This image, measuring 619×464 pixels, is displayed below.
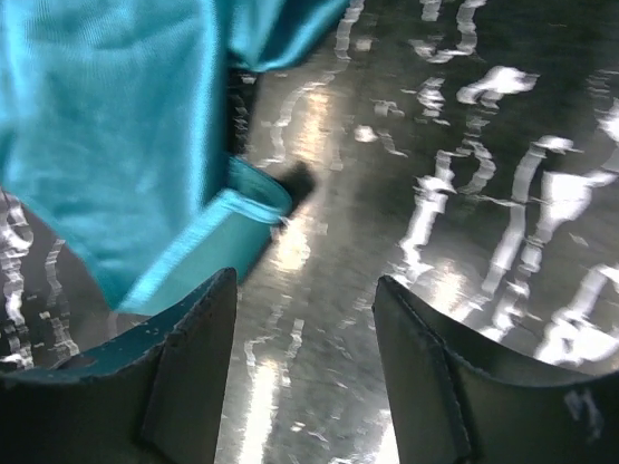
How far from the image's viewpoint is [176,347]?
0.282 ft

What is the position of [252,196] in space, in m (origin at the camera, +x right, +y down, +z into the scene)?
(-0.025, -0.016, 0.193)

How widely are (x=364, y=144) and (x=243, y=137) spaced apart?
0.058m

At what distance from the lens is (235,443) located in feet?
0.879

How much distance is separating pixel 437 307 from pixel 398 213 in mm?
46

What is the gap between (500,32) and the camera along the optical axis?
6.11 inches

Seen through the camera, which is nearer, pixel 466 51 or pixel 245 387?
pixel 466 51

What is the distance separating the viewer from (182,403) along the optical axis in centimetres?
8.9

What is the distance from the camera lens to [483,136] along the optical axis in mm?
167

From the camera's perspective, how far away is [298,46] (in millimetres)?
176

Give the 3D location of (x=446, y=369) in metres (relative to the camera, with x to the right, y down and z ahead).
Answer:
(0.023, 0.023, 0.074)

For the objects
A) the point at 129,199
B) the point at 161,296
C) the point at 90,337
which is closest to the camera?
the point at 161,296

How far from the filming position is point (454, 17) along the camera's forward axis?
0.521ft

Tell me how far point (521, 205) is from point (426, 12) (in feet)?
0.269

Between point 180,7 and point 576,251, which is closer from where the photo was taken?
point 576,251

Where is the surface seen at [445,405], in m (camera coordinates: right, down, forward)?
(0.023, 0.029, 0.074)

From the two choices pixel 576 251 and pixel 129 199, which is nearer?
pixel 576 251

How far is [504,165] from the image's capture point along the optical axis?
0.550ft

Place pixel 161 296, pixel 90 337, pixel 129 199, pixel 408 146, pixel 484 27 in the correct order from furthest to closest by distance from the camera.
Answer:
pixel 90 337 → pixel 129 199 → pixel 161 296 → pixel 408 146 → pixel 484 27

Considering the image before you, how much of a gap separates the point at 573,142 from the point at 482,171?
1.28 inches

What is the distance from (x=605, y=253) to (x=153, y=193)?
206 mm

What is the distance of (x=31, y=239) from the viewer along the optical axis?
0.923 ft
